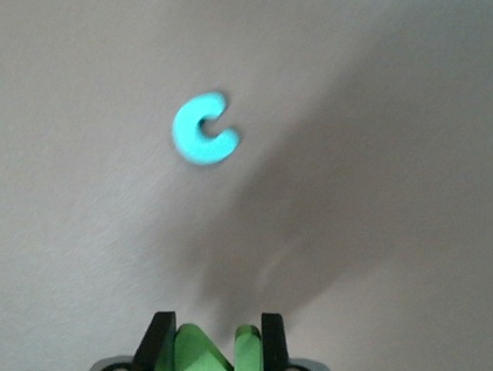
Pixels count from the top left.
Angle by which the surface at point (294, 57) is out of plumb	90 deg
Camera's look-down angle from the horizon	80 deg
